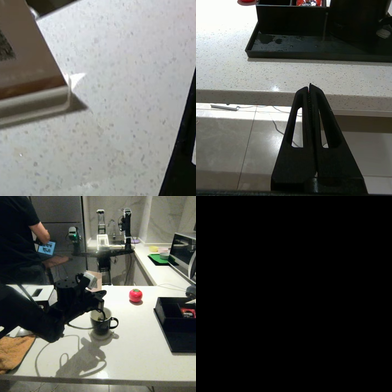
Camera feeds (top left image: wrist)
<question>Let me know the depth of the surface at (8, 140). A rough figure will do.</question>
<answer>35 cm</answer>
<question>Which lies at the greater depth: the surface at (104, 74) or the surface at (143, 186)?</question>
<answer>The surface at (104, 74)</answer>
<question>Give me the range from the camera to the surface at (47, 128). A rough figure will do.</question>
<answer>35 cm</answer>
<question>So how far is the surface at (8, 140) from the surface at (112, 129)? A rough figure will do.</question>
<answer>9 cm</answer>
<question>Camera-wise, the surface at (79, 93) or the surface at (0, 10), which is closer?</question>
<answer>The surface at (0, 10)</answer>
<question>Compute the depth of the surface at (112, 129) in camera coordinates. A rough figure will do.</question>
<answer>33 cm</answer>
